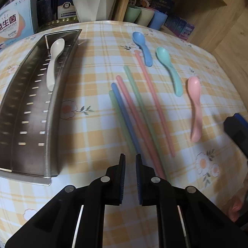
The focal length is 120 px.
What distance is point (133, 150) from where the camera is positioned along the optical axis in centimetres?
14.4

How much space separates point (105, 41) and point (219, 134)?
0.343 m

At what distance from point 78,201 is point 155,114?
0.150 metres

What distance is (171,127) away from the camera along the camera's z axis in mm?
170

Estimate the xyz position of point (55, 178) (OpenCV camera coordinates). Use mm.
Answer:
(-81, 63, 110)

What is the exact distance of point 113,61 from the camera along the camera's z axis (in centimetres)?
20.7

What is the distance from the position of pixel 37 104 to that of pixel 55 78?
0.158 ft

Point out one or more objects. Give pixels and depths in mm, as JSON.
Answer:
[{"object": "chopsticks", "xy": [135, 112], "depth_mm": 167}]

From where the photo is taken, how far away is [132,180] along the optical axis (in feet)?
0.421

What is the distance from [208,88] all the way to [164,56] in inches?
5.90

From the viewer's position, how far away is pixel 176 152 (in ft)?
0.507

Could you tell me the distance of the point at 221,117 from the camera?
0.216 metres

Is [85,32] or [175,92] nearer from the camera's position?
[175,92]

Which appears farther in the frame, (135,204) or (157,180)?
(135,204)

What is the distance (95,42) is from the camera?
22.9 cm

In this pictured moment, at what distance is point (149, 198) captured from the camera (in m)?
0.062

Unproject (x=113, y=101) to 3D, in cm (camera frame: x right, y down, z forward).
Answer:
(-1.5, -3.2, 16.7)

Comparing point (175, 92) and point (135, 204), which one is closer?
point (135, 204)
